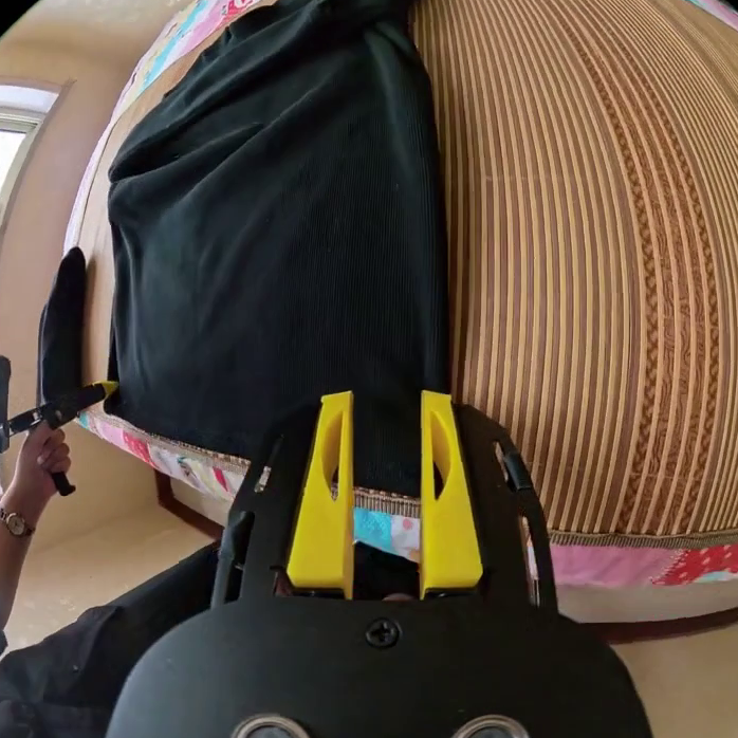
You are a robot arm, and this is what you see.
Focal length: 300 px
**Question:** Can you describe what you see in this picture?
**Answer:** A black gripper with yellow fingers points at a piece of dark ribbed fabric spread on a brown striped mat, while a person's hand at the left holds another yellow-tipped gripper by the fabric's edge.

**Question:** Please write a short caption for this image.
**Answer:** Two yellow-tipped grippers at the edge of a dark cloth laid on a striped mat.

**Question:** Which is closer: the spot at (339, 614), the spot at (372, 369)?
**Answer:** the spot at (339, 614)

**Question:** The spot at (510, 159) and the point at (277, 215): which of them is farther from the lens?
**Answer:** the point at (277, 215)

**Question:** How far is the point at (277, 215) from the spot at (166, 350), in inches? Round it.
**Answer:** 8 in

